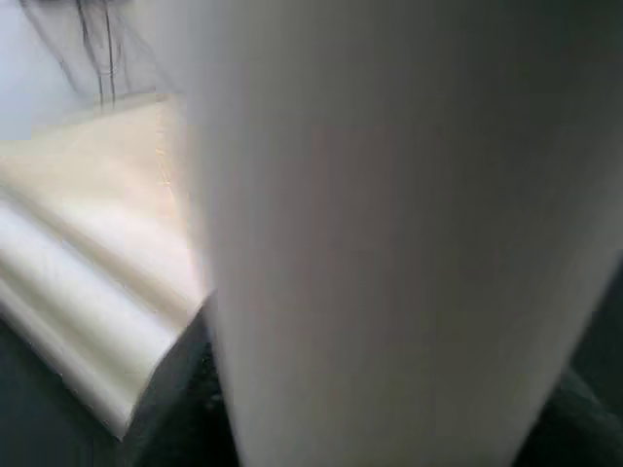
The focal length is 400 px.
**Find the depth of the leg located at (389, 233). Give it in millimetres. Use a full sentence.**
The camera depth at the leg located at (389, 233) is 48 mm.

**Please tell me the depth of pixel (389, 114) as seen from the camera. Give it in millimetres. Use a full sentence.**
In camera coordinates, pixel (389, 114) has a depth of 42 mm.

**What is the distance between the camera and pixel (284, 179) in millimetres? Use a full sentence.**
Looking through the camera, pixel (284, 179) is about 47 mm away.

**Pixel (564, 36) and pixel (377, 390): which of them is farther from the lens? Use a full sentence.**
Ranking pixel (564, 36) and pixel (377, 390) by depth, the farther comes out as pixel (377, 390).

